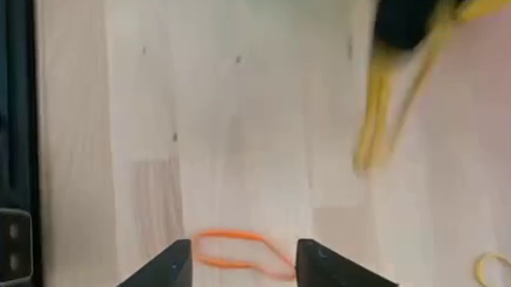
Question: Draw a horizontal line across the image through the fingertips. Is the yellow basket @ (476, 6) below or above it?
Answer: The yellow basket @ (476, 6) appears above the fingertips in the image.

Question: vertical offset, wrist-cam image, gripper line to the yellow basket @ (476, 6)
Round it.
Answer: 9 cm up.

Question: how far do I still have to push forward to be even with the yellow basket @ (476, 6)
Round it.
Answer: The yellow basket @ (476, 6): 22 cm.

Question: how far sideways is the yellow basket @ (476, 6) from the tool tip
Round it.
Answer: 19 cm to the right or so.

